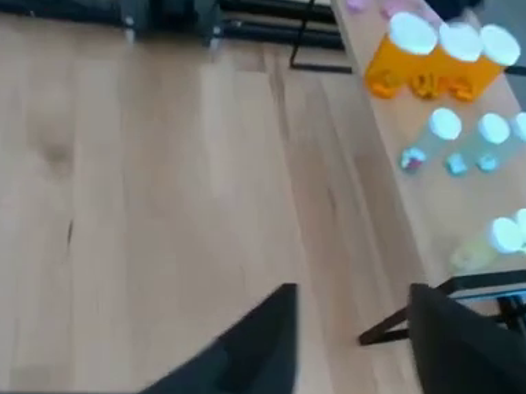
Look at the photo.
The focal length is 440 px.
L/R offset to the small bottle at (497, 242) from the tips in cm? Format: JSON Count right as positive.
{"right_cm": 12.9}
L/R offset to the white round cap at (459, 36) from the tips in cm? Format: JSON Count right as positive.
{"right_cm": 13.2}
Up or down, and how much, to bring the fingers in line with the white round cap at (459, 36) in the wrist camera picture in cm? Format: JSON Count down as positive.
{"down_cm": -8.5}
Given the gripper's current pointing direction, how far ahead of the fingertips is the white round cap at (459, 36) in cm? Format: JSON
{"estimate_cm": 35.7}
